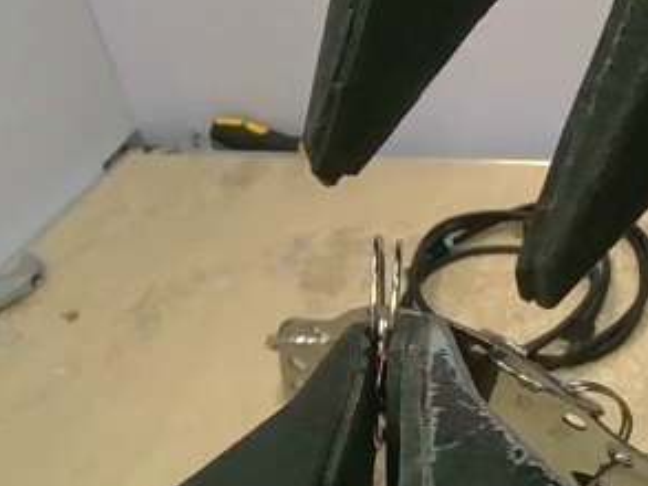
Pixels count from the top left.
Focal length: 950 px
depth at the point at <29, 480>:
62.2cm.
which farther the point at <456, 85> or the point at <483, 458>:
The point at <456, 85>.
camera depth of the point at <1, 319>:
78.5cm.
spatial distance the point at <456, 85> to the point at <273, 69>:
18.7cm.
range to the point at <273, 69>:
91.0cm.
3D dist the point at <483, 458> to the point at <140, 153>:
90.3cm.
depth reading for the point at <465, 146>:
85.7cm.
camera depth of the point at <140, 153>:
96.9cm.
